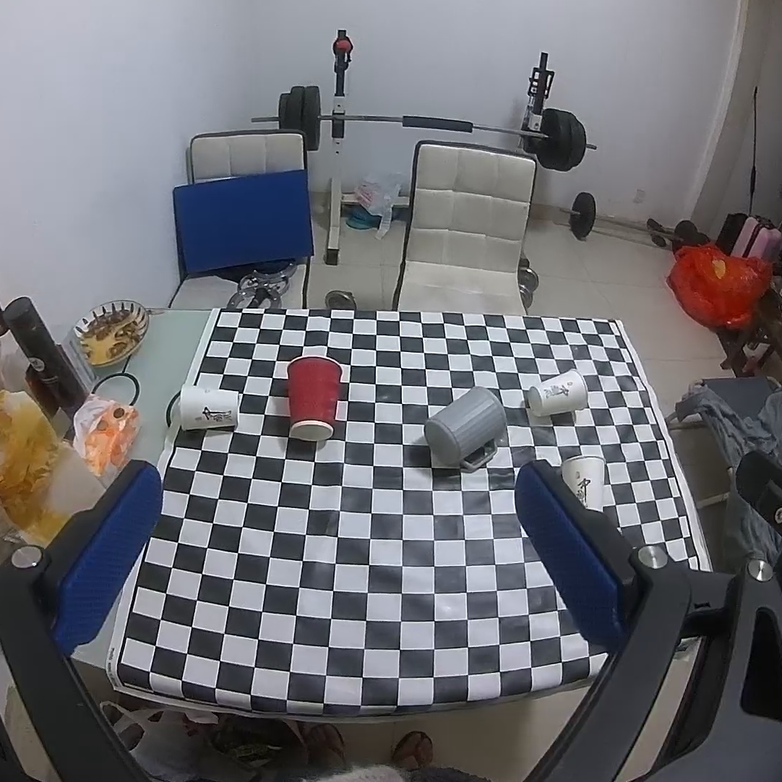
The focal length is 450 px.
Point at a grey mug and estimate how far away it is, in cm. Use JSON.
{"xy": [463, 432], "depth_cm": 60.5}
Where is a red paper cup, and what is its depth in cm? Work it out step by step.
Position in the image: (315, 377)
Endpoints: (314, 356), (314, 441)
Span in the image = 441 - 356 = 85 px
Real span ≈ 13.0 cm
Depth = focal length · real span / span in the image = 450 · 13.0 / 85 = 68.8 cm
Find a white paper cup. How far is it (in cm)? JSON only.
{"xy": [564, 393], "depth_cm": 66.9}
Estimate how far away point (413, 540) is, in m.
0.565
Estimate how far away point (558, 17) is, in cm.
171.2
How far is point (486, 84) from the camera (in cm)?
204.1
